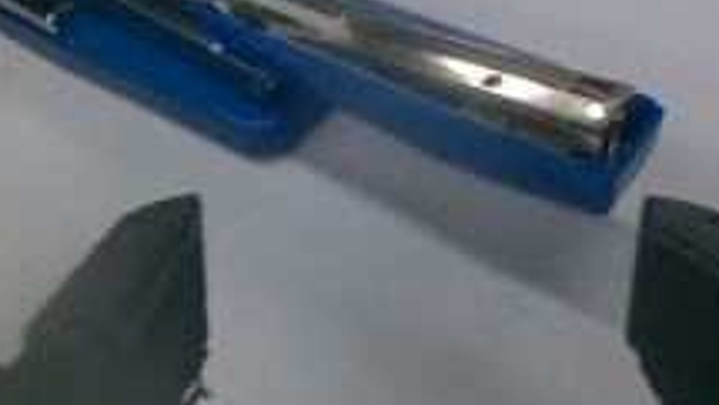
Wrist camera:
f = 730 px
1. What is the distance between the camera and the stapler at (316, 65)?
16.7 cm.
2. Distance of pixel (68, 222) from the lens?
Roughly 18.4 cm.
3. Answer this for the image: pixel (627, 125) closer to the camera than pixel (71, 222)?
Yes.
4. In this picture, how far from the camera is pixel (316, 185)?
Pixel (316, 185) sits about 18.3 cm away.
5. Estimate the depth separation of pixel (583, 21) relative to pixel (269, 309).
It's 4.8 cm deeper.
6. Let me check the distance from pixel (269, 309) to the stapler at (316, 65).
Just about 5.7 cm.
